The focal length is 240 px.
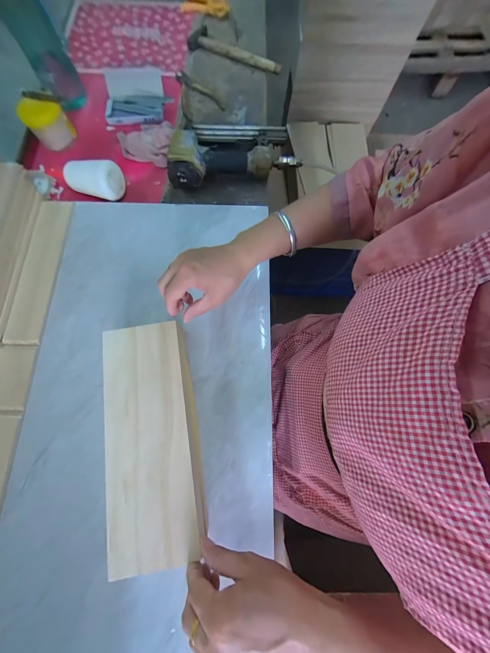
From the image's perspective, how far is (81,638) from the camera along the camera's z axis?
0.980ft

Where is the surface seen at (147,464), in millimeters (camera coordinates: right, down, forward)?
(-119, 168, 294)

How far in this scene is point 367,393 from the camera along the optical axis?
7.15 inches

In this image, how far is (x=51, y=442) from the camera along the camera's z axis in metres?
0.357

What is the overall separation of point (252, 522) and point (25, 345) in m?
0.433

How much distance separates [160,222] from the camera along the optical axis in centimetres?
43.6

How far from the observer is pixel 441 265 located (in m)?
0.176

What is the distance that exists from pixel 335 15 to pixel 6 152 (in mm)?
800

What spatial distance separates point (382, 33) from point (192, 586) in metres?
1.104

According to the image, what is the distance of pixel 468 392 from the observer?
0.491ft

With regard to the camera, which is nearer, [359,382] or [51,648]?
[359,382]

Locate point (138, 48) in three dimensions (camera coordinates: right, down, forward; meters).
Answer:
(-0.273, -0.710, 0.618)

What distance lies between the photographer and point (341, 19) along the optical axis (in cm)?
57.0

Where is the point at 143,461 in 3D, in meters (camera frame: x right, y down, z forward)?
(-0.123, 0.165, 0.295)

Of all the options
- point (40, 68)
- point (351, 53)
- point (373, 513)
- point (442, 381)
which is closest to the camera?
point (442, 381)

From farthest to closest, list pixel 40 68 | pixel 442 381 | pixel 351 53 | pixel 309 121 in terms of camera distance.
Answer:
pixel 309 121
pixel 351 53
pixel 40 68
pixel 442 381

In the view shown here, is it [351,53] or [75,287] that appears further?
[351,53]

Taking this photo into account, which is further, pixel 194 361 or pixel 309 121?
pixel 309 121

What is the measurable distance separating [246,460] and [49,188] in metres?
0.646

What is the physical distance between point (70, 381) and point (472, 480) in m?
0.457

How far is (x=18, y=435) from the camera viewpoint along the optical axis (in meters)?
0.348

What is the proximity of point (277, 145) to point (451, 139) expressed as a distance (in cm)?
41.2

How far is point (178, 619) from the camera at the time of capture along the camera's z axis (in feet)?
0.987
